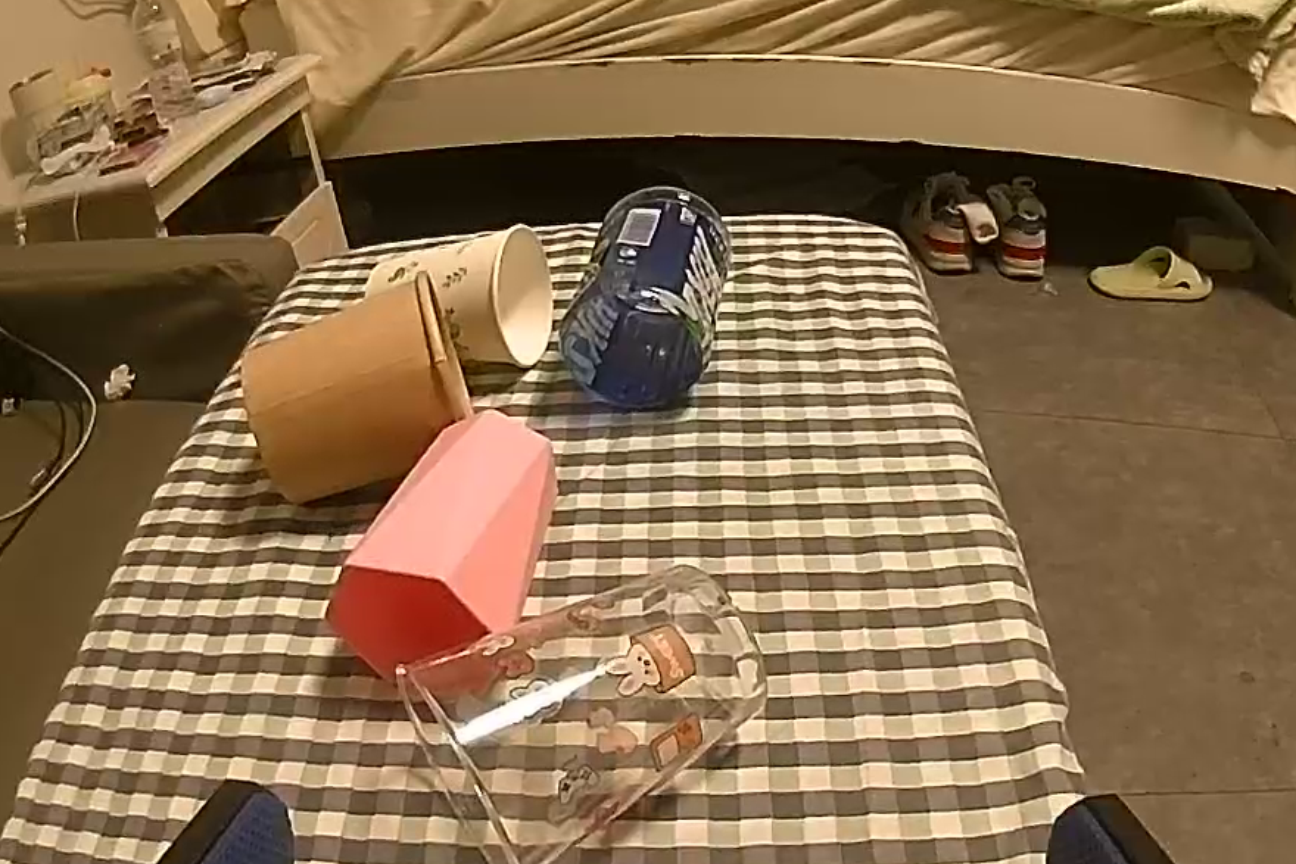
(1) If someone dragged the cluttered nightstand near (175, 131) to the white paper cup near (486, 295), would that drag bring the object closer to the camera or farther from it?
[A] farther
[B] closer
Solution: [B] closer
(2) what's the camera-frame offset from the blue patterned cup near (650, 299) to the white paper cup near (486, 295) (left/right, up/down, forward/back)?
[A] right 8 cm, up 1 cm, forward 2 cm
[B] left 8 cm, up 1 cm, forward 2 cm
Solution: [B] left 8 cm, up 1 cm, forward 2 cm
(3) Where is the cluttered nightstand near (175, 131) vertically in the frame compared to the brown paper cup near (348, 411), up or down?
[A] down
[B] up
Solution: [B] up
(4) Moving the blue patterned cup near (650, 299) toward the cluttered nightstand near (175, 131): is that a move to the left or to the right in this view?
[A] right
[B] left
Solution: [B] left
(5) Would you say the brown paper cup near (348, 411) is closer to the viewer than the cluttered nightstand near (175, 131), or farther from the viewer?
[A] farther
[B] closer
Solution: [B] closer
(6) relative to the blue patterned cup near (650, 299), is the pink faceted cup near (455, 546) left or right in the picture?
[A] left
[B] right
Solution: [A] left
